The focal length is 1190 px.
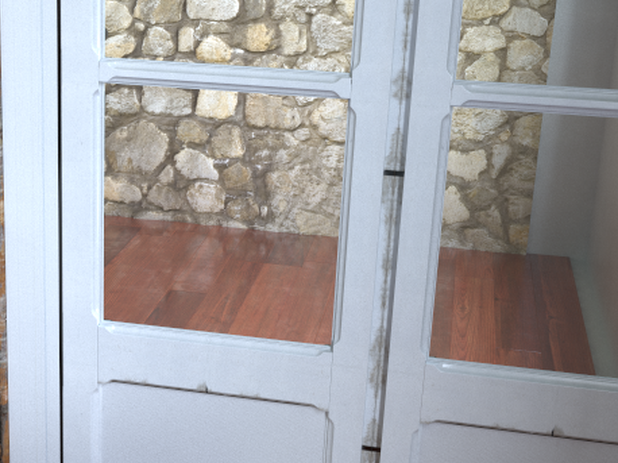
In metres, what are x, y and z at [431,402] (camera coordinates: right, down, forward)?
(0.20, 0.28, 1.97)

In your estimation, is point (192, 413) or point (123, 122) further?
point (192, 413)

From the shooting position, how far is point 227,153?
1.91 meters

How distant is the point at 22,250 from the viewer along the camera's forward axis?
1.99m

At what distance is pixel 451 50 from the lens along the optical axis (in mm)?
1808

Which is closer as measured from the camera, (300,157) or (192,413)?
(300,157)

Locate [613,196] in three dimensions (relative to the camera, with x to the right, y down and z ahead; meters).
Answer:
(0.45, -0.05, 1.85)

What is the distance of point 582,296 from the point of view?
1.90 meters

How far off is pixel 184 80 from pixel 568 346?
2.40 ft

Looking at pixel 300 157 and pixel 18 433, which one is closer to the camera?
pixel 300 157

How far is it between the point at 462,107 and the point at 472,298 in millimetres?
306

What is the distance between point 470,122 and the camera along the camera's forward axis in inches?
72.5

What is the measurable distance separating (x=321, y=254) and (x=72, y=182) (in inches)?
16.7

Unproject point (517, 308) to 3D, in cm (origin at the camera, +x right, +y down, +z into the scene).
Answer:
(32, 12, 192)

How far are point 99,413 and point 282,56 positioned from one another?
0.71 metres

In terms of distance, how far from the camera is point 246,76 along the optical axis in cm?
185

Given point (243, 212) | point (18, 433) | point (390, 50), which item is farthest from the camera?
point (18, 433)

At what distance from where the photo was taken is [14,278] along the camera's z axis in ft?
6.58

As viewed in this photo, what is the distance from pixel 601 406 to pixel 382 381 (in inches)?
13.4

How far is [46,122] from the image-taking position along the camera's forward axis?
6.29 ft

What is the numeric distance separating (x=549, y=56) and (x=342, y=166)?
35 centimetres

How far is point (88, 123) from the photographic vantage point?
191 centimetres

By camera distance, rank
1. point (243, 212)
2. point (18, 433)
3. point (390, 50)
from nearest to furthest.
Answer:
point (390, 50), point (243, 212), point (18, 433)
